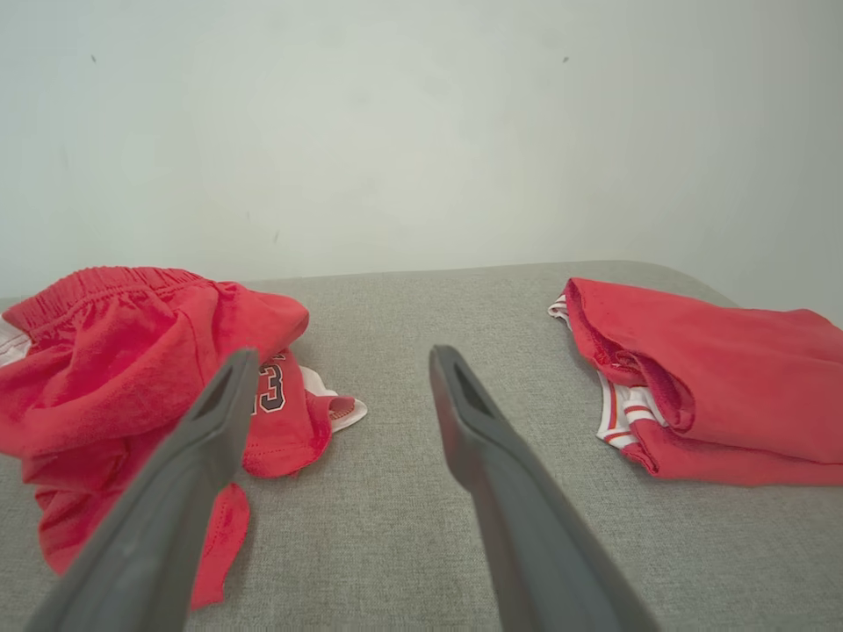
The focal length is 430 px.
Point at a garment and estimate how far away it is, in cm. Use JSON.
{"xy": [102, 354], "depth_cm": 19.8}
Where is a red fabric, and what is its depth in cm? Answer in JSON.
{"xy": [785, 409], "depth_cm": 22.8}
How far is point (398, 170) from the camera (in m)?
0.582
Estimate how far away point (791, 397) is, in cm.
23.5
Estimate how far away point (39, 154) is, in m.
0.574
